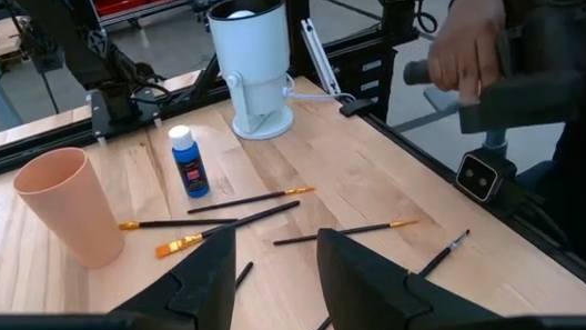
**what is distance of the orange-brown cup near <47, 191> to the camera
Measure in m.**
About 0.35 meters.

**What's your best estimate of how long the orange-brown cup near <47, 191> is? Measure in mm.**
About 144 millimeters.

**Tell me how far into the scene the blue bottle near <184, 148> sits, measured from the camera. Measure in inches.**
About 18 inches.

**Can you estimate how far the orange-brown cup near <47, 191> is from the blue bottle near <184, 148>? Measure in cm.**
About 17 centimeters.

